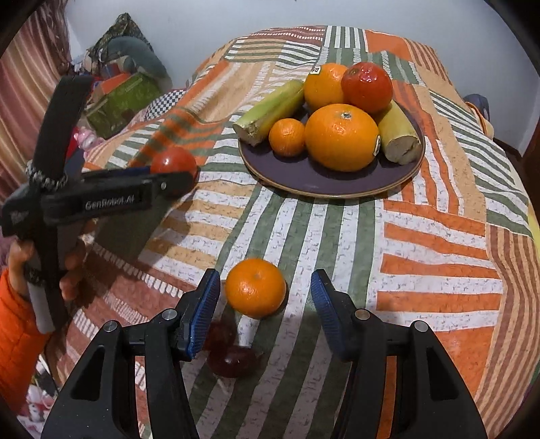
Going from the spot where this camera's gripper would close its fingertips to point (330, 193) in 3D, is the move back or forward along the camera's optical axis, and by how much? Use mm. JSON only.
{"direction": "forward", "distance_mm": 20}

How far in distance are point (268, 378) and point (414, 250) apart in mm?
123

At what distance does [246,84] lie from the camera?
311 millimetres

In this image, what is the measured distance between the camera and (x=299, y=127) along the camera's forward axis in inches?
6.68

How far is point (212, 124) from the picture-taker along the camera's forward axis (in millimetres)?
266

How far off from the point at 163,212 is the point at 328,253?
0.518 ft

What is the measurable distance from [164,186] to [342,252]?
0.464 feet

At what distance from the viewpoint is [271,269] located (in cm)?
11.2

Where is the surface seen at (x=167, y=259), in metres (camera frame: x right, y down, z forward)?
(-0.079, 0.029, 0.157)

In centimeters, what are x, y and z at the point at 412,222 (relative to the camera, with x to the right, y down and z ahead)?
(10.9, -0.1, 12.4)

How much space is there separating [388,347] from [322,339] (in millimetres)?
53

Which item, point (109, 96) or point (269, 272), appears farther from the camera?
point (109, 96)

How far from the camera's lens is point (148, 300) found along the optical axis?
0.139 m

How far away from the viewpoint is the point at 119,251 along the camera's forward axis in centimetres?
16.9

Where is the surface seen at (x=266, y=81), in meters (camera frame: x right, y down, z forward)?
(0.005, -0.248, 0.304)

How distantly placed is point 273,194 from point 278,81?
0.229m

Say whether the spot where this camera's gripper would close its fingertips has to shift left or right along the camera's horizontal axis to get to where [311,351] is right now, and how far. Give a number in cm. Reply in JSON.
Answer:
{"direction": "right", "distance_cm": 2.6}

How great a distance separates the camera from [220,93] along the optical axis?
28.6 cm

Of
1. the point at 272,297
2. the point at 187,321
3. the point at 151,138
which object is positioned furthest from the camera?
the point at 151,138

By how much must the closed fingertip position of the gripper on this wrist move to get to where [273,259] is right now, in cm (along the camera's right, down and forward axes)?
(0.5, -1.3, 0.9)

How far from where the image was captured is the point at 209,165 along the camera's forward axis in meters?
0.211

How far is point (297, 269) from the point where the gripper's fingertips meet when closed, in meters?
0.022

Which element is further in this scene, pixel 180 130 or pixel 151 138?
pixel 180 130

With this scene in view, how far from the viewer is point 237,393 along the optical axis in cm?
9.1

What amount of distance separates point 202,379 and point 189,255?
9.2cm

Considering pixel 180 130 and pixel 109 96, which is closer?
pixel 180 130

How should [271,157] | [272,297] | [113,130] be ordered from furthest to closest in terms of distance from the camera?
[113,130] > [271,157] > [272,297]
